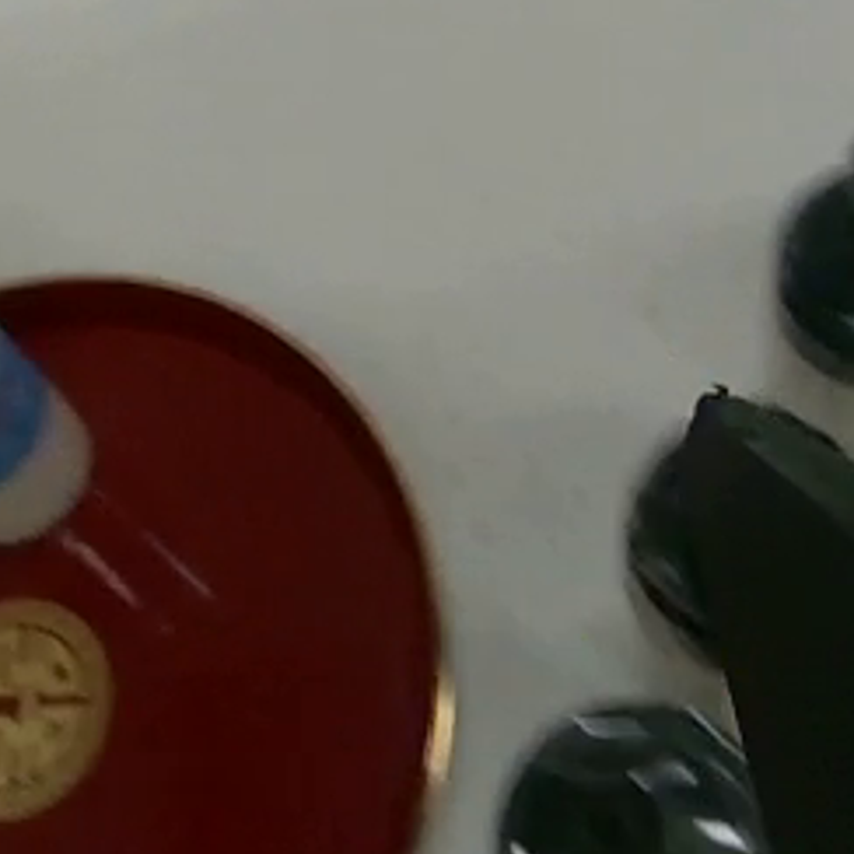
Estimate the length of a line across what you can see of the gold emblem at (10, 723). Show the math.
Actual size ≈ 6.9 cm
Endpoints: (10, 603), (10, 820)
Size in pixels = 820 - 603 = 217 px
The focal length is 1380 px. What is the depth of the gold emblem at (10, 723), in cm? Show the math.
Distance from the camera = focal length * actual size / size in pixels = 1380 * 6.9 / 217 = 43.9 cm
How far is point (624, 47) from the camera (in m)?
0.522
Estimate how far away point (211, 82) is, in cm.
56.7
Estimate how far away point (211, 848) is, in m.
0.402
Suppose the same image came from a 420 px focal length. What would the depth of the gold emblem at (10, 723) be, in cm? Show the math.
Distance from the camera = focal length * actual size / size in pixels = 420 * 6.9 / 217 = 13.4 cm
